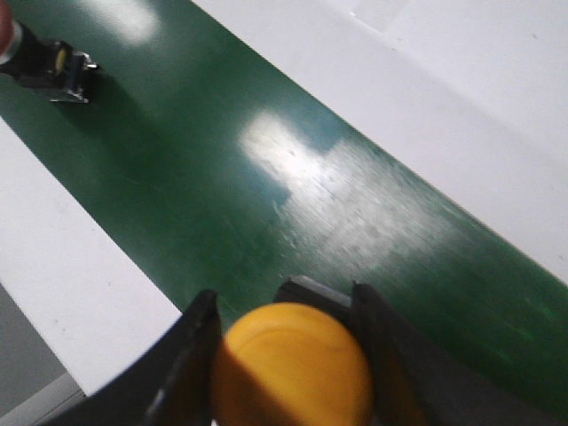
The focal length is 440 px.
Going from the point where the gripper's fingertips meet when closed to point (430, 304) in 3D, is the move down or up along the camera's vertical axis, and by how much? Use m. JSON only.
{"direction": "down", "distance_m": 0.020}

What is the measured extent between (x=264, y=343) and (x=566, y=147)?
0.894ft

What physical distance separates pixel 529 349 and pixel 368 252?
8.6 centimetres

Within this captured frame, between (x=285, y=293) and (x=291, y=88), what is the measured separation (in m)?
0.165

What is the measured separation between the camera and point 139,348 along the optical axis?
0.339 meters

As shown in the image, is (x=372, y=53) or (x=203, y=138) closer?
(x=203, y=138)

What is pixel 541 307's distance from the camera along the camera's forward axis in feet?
0.686

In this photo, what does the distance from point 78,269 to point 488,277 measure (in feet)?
1.007

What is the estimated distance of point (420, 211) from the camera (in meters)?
0.230

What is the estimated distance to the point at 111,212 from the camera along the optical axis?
0.280m

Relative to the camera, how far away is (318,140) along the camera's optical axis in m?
0.251

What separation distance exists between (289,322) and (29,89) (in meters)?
0.303

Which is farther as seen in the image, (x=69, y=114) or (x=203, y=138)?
(x=69, y=114)

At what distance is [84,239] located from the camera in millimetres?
366

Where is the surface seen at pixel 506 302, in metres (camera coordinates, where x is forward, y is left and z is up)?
(0.214, -0.109, -0.048)

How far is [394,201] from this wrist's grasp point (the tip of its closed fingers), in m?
0.135

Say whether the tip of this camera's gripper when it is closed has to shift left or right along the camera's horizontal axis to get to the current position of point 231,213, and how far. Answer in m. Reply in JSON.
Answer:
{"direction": "left", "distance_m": 0.033}

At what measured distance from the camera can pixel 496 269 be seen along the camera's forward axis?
0.216 m

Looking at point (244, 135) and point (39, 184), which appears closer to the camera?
point (244, 135)

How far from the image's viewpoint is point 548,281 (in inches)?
8.26

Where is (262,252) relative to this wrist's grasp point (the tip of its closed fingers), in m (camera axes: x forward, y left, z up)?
(0.134, 0.014, 0.003)

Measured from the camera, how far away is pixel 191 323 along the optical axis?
0.305 feet

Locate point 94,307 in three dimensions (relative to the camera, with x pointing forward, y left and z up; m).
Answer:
(0.354, 0.150, -0.084)

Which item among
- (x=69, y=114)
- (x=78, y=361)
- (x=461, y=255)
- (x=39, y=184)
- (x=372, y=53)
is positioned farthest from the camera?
(x=39, y=184)

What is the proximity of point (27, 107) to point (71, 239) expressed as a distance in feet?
0.373

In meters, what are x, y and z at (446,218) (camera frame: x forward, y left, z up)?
(0.226, -0.085, -0.008)

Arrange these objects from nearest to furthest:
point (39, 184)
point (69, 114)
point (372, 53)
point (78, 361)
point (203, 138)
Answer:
1. point (203, 138)
2. point (69, 114)
3. point (372, 53)
4. point (78, 361)
5. point (39, 184)
